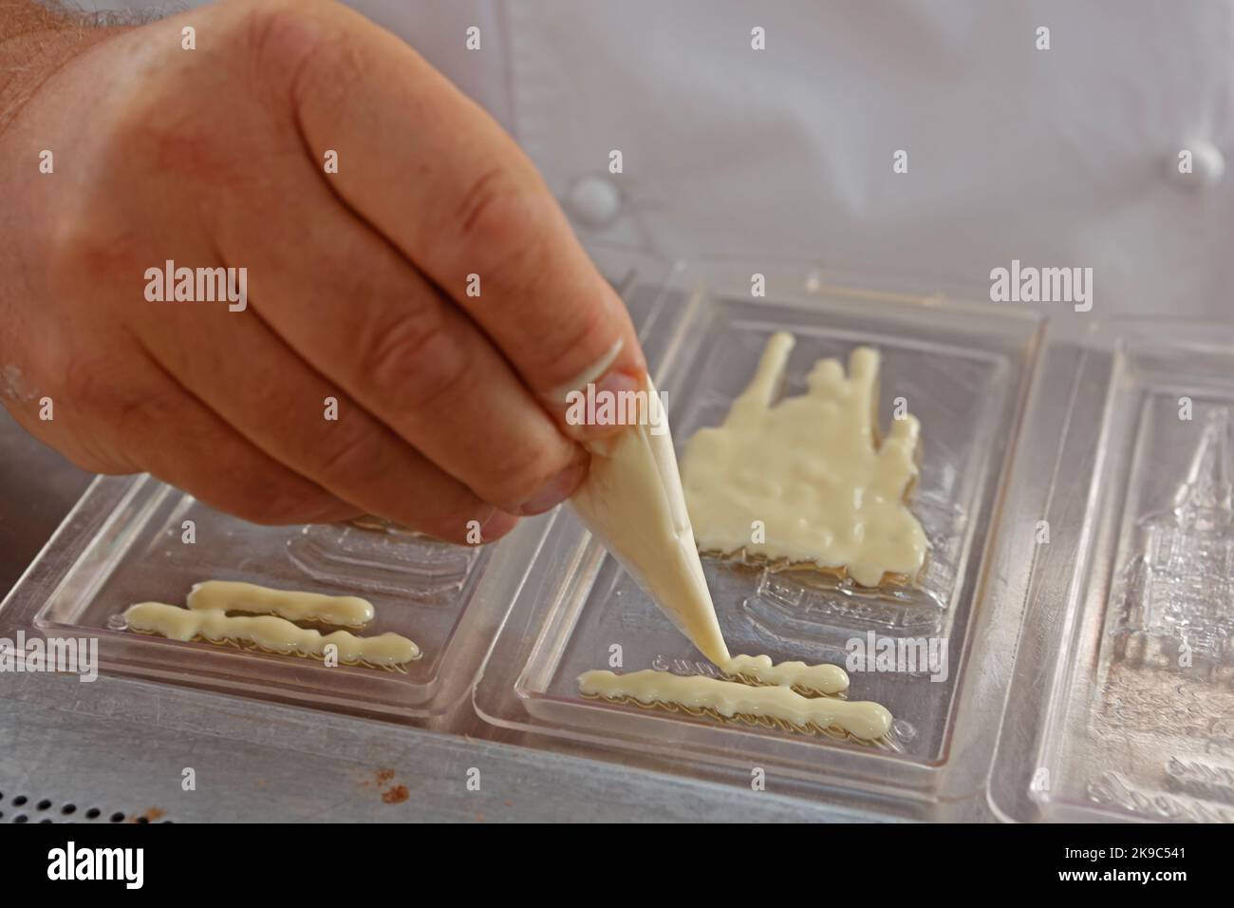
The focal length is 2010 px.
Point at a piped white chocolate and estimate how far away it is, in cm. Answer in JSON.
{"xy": [741, 701], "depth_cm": 37.4}
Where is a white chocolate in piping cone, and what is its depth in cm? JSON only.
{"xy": [649, 525], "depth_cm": 36.4}
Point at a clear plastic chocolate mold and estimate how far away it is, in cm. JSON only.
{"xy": [775, 599], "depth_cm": 40.2}
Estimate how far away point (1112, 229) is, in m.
0.470
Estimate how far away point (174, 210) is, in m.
0.324
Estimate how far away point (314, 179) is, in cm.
31.8
